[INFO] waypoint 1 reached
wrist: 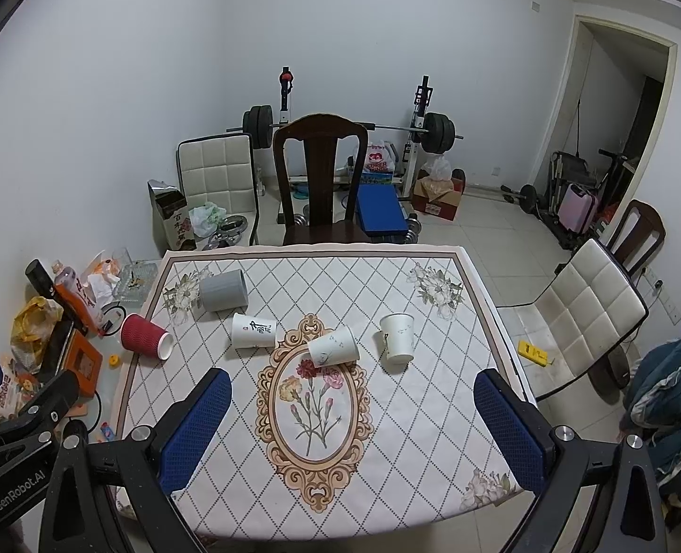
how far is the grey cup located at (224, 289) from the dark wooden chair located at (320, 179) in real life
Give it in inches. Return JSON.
{"estimate_in": 34.3}
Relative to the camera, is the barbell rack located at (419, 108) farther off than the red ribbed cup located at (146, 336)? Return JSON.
{"estimate": true}
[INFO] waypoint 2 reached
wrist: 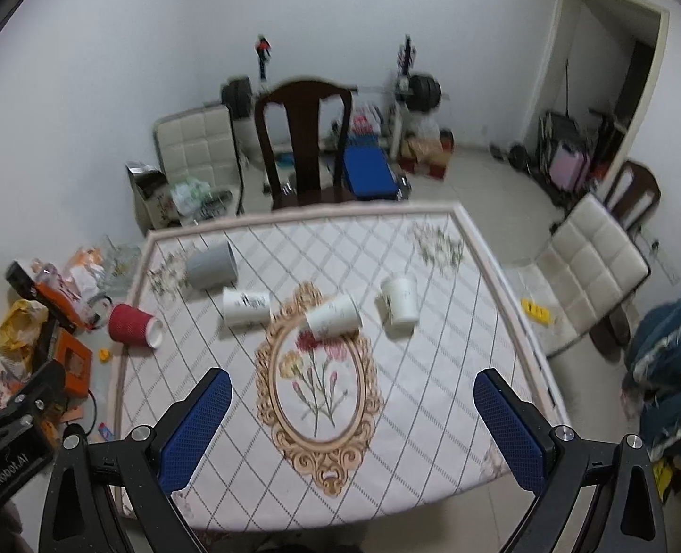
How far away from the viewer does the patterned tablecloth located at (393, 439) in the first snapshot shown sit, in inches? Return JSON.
{"estimate_in": 18.4}
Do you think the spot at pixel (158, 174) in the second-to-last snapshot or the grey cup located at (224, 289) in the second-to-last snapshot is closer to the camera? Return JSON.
{"estimate": "grey cup located at (224, 289) in the second-to-last snapshot"}
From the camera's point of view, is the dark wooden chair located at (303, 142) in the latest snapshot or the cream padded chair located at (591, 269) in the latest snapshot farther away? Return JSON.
{"estimate": "dark wooden chair"}
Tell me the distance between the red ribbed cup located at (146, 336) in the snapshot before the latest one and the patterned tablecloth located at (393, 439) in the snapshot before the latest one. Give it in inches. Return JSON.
{"estimate_in": 21.2}
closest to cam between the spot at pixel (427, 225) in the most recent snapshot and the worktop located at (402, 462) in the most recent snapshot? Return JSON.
{"estimate": "worktop located at (402, 462) in the most recent snapshot"}
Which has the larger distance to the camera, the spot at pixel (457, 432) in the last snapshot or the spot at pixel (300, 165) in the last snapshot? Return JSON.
{"estimate": "spot at pixel (300, 165) in the last snapshot"}
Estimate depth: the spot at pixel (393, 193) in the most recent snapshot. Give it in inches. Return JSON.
{"estimate_in": 69.7}
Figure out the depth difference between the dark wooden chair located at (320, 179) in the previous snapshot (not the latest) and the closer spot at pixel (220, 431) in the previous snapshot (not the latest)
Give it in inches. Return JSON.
{"estimate_in": 33.9}
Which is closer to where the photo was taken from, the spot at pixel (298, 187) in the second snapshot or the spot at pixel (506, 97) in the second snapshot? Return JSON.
{"estimate": "spot at pixel (298, 187) in the second snapshot"}
